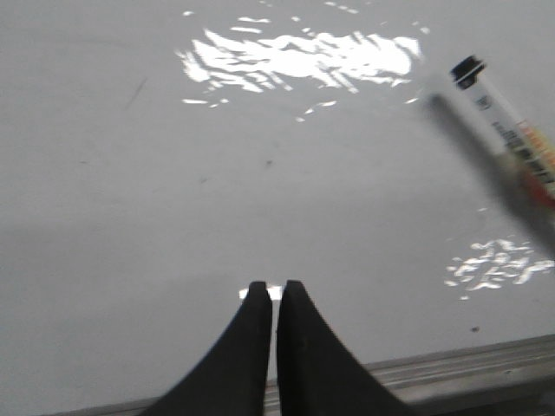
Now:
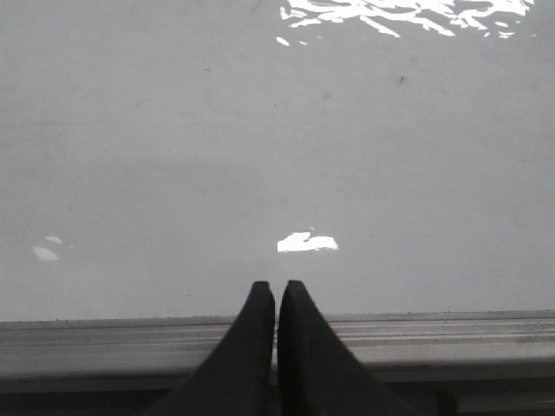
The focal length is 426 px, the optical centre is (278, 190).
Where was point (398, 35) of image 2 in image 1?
[262, 126]
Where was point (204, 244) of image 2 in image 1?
[86, 335]
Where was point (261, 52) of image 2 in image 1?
[138, 143]
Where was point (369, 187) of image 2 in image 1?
[247, 260]
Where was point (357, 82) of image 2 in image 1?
[230, 166]
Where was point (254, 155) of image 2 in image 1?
[135, 240]
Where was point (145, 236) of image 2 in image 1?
[22, 333]
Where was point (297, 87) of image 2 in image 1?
[174, 174]
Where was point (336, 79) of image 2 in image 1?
[211, 164]
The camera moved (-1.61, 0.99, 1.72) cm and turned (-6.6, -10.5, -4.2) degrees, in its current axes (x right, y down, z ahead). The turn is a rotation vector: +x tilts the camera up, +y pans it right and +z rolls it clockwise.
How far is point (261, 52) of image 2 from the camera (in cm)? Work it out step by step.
Same point in image 1: (138, 143)
Lens distortion: small
With the camera's turn undone = (138, 143) rotated by (6.6, 10.5, 4.2) degrees = (224, 88)
Shift in x = 224 − 261 = -37 px
Pixels from centre = 224 − 278 = -54 px
Depth = (focal length × move right − pixels from centre × move ahead) / shift = (426 × (-1.61) − (-54) × 1.72) / (-37) = (-685.86 − (-92.88)) / (-37) = -592.98 / (-37) = 16.0 cm
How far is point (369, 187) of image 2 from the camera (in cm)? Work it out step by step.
Same point in image 1: (247, 260)
Lens distortion: small
With the camera's turn undone = (247, 260) rotated by (6.6, 10.5, 4.2) degrees = (322, 211)
Shift in x = 322 − 369 = -47 px
Pixels from centre = 322 − 278 = 44 px
Depth = (focal length × move right − pixels from centre × move ahead) / shift = (426 × (-1.61) − 44 × 1.72) / (-47) = (-685.86 − 75.68) / (-47) = -761.54 / (-47) = 16.2 cm
